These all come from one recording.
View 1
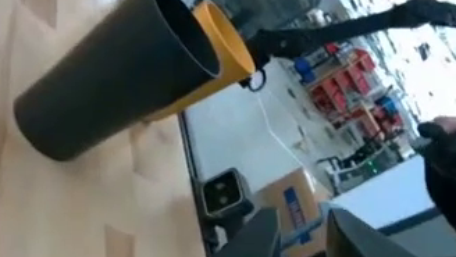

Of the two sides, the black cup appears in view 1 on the left.
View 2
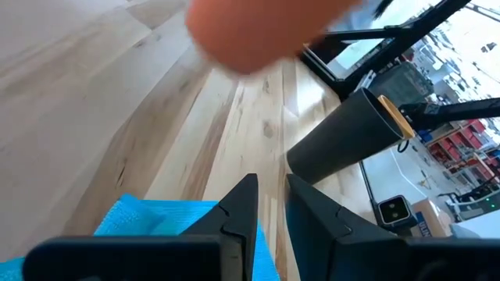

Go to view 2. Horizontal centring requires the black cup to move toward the left.
